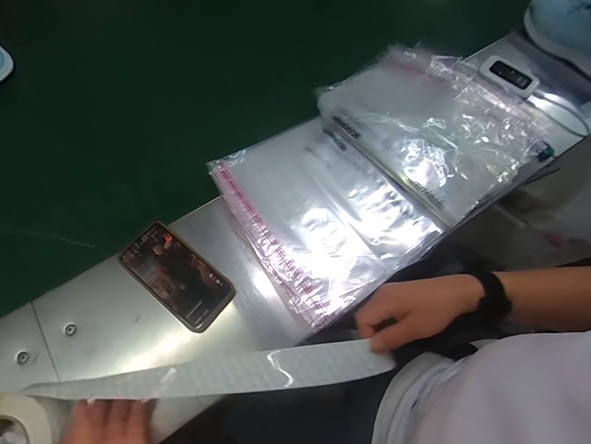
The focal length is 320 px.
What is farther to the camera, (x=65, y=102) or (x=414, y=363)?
(x=65, y=102)

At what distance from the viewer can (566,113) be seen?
0.53 meters

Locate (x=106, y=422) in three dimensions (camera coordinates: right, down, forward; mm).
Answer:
(-213, 226, 357)

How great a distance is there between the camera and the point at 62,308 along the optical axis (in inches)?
16.38

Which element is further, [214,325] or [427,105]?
[427,105]

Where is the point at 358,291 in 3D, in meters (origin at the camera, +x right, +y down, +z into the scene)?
(0.083, 0.092, 0.421)

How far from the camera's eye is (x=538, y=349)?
0.773ft

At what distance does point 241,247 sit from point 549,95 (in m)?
0.59

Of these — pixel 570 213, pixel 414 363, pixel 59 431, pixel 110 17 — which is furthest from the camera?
pixel 570 213

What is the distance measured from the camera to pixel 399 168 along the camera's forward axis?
47.6 centimetres

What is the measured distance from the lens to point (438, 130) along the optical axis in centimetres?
47.2

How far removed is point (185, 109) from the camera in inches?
29.42

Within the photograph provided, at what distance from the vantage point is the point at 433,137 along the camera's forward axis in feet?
1.54

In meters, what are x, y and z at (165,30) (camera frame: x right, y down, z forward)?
(-0.279, -0.412, 0.682)

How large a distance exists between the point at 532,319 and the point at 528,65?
552 mm

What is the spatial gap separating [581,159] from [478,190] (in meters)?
0.42

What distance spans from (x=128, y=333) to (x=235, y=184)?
245mm

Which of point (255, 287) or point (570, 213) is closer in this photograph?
point (255, 287)

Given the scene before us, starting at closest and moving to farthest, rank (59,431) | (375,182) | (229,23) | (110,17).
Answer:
(59,431)
(375,182)
(229,23)
(110,17)

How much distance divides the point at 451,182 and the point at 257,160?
29.0cm

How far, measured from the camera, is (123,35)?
702 millimetres

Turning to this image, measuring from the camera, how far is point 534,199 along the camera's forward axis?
0.95 meters

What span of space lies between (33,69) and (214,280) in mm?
688
